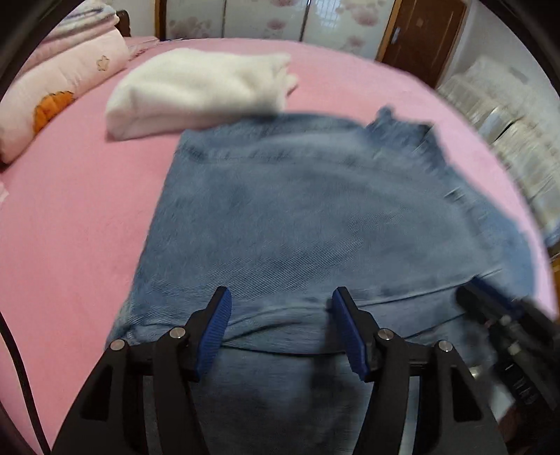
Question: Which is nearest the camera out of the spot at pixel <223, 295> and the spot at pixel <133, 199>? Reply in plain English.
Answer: I'd say the spot at pixel <223, 295>.

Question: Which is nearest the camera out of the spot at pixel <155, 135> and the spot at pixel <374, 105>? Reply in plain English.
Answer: I'd say the spot at pixel <155, 135>.

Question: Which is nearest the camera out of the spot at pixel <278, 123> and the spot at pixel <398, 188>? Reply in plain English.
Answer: I'd say the spot at pixel <398, 188>.

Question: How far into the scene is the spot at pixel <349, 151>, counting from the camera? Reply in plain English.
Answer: It's roughly 8.7in from the lens.

